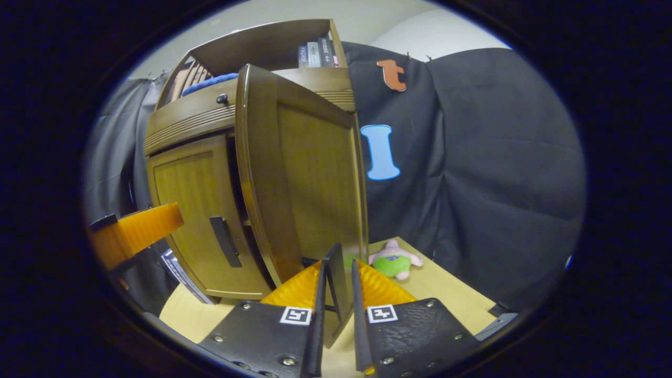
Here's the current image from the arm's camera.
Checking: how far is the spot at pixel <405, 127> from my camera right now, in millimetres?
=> It's roughly 780 millimetres from the lens.
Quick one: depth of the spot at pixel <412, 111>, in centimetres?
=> Looks like 76.7 centimetres.
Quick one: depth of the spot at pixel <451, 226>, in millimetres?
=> Depth: 893 millimetres.
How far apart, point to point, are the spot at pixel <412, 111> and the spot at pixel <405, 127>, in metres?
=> Approximately 0.141 metres.
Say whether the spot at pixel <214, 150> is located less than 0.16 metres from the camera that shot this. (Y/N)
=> N.
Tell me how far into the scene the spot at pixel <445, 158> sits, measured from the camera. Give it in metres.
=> About 0.833 metres.
